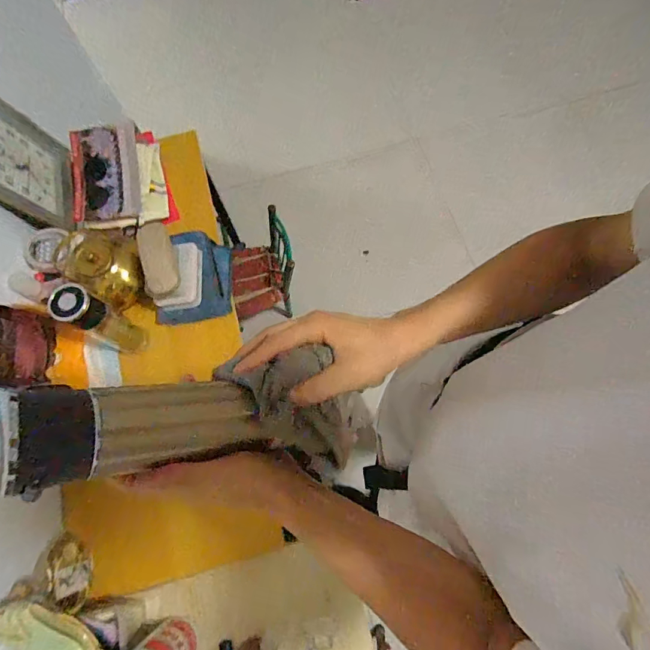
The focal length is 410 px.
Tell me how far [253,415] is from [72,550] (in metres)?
0.609

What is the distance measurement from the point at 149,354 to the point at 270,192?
0.871 metres

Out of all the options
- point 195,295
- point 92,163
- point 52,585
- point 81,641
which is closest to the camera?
point 81,641

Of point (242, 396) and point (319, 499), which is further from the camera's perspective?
point (319, 499)

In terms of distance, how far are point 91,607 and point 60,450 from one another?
595 mm

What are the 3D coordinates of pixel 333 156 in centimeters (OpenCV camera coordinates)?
(3.1, -59.5, 143.8)

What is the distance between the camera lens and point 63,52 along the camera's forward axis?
95.3 centimetres

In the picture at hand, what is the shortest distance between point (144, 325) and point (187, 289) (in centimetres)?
12.0

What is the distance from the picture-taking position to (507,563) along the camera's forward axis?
317 mm

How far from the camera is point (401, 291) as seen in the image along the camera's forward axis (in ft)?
4.853

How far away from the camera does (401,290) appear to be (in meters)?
1.478

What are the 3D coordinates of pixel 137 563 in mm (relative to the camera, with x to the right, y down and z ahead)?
(-337, 429, 733)

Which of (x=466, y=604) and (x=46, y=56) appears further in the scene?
(x=46, y=56)

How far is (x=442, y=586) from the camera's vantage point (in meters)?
0.357

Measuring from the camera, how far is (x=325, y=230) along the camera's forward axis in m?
1.521

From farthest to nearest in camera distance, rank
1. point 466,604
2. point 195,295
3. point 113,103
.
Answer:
point 113,103 → point 195,295 → point 466,604

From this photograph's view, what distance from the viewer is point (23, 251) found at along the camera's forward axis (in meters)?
0.875

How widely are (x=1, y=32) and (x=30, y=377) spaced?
0.771 m

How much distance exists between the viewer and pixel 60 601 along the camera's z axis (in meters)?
0.661

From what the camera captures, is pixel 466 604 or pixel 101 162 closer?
pixel 466 604

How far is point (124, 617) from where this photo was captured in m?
0.678

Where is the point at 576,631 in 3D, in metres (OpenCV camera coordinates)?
(0.147, 0.180, 0.238)

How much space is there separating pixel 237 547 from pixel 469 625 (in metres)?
0.582
